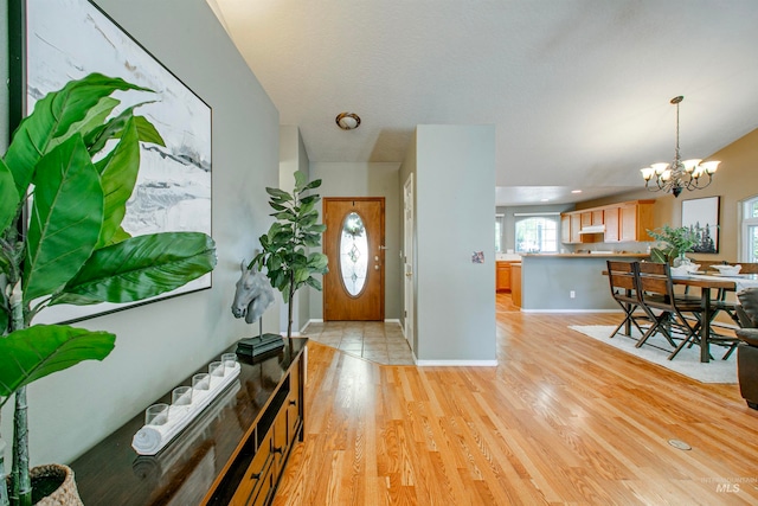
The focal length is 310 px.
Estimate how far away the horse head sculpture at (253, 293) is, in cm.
164.9
